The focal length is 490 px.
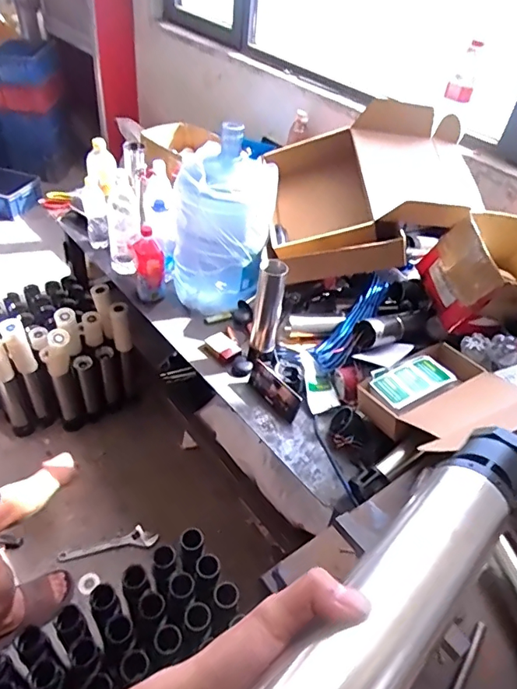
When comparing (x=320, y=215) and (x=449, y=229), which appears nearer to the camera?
(x=449, y=229)

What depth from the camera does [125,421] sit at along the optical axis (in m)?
1.789

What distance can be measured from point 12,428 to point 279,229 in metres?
1.188

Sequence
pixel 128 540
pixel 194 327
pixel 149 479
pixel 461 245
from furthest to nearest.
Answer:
1. pixel 149 479
2. pixel 128 540
3. pixel 194 327
4. pixel 461 245

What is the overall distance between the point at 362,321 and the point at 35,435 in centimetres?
122.6

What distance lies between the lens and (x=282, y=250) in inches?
53.61

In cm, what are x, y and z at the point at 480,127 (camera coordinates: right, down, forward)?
(76.3, -74.7, 168.7)

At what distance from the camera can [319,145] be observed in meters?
1.523

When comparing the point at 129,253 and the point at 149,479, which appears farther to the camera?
the point at 149,479

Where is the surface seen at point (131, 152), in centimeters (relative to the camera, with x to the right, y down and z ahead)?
(-43.4, -66.1, 168.6)

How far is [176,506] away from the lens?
1.649 metres

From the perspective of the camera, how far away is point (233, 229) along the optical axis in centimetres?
128.5

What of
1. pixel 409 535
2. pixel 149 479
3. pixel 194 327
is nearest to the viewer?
pixel 409 535

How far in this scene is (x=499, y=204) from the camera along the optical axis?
160.9cm

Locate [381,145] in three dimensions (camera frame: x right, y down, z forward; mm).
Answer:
(361, -582, 1438)

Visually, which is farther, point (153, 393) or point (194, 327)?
point (153, 393)

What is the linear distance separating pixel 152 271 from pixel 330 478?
74.3cm

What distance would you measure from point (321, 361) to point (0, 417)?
1.249m

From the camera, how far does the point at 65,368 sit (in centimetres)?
165.3

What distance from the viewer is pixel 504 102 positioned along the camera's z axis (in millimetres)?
1634

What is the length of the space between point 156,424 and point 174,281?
0.579 m

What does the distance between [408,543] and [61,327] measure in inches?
56.28

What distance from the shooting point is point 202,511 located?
164.5 centimetres
